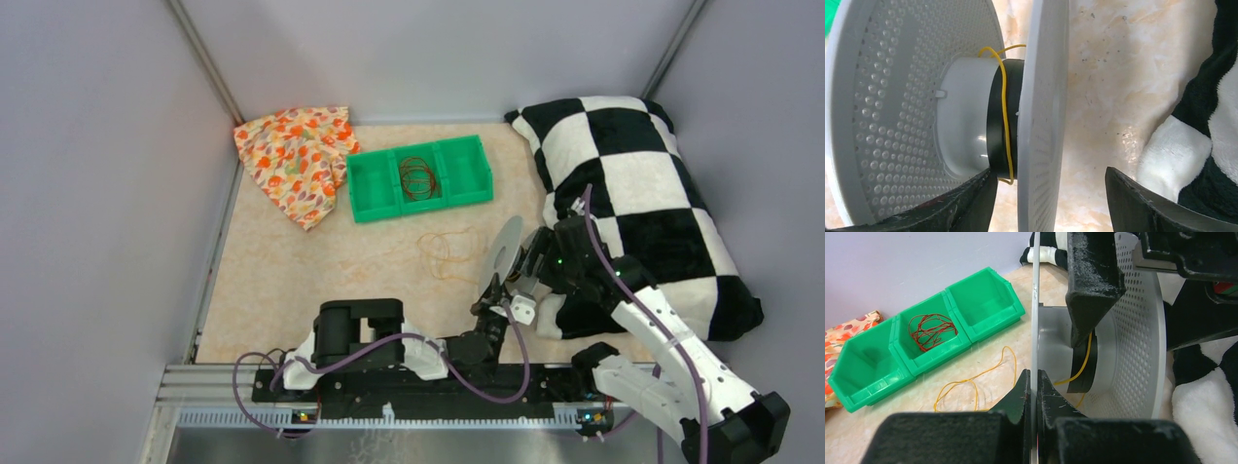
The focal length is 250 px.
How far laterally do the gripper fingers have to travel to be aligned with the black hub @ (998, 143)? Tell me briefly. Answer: I'd say 2.8 centimetres to the left.
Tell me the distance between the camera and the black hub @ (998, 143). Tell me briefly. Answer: It's roughly 13.2 centimetres from the lens.
